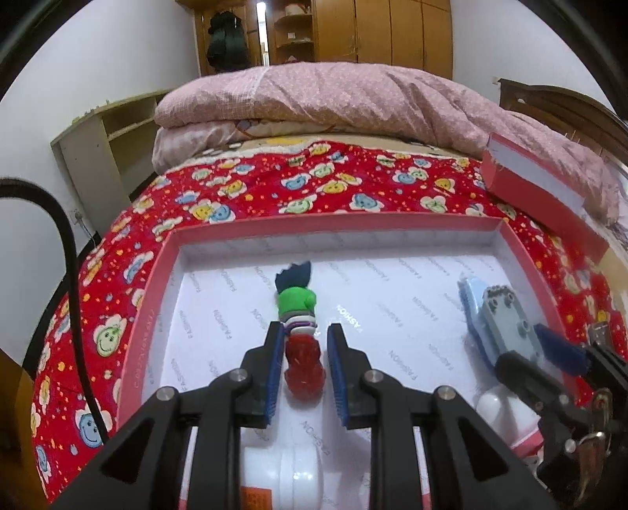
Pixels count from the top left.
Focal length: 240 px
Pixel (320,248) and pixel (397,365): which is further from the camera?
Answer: pixel (320,248)
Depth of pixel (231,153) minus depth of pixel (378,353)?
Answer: 27.6 cm
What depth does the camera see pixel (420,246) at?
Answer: 17.6 cm
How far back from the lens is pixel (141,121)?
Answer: 102.9 cm
